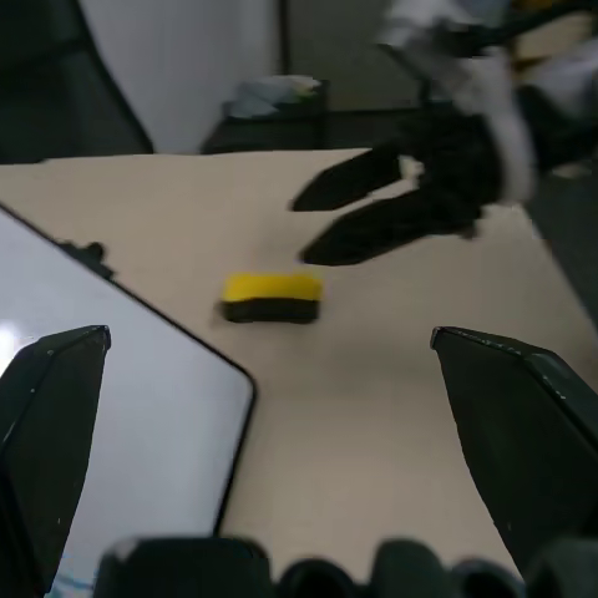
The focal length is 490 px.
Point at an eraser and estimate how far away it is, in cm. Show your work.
Position in the image: (270, 298)
Opposite edges: (222, 296), (320, 298)
Size in pixels = √((320 - 222)² + (298 - 296)²) = 98 px
True size ≈ 7.3 cm
Distance = focal length · true size / size in pixels = 490 · 7.3 / 98 = 36.5 cm
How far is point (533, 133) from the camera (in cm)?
24.8
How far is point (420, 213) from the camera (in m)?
0.264
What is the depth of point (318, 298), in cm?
36.1
